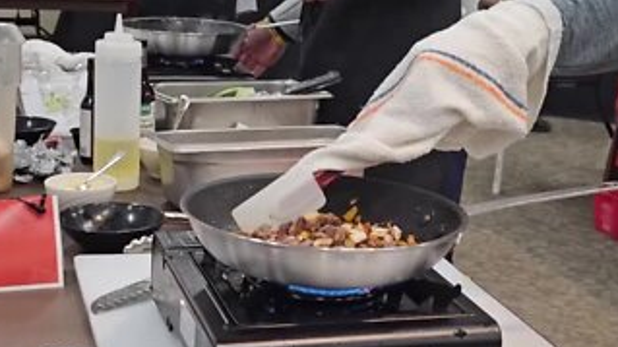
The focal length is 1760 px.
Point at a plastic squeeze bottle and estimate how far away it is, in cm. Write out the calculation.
Pixel: (117, 105)
Edge pixels: (119, 16), (119, 190)
Size in the image = 190 - 16 = 174 px
Actual size ~ 24.2 cm
Depth = focal length * actual size / size in the image = 1760 * 24.2 / 174 = 244.8 cm
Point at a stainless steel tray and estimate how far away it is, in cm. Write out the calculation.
Pixel: (233, 154)
Edge pixels: (161, 165), (341, 132)
Size in the image = sqrt((341 - 161)**2 + (165 - 132)**2) = 183 px
Actual size ~ 24.7 cm
Depth = focal length * actual size / size in the image = 1760 * 24.7 / 183 = 237.6 cm
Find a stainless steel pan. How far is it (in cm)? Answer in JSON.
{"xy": [343, 260], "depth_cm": 179.6}
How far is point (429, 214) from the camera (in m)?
2.00
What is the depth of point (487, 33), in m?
1.83
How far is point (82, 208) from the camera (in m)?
2.30
